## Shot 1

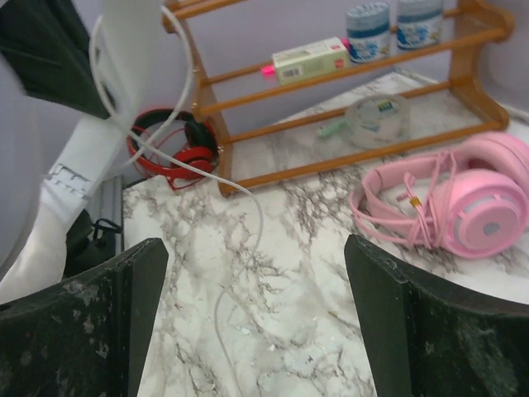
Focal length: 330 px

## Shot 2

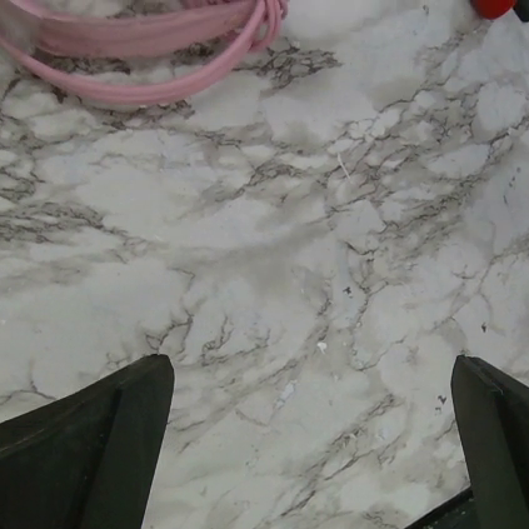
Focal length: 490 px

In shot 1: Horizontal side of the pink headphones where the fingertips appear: left
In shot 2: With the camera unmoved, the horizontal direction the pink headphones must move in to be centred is right.
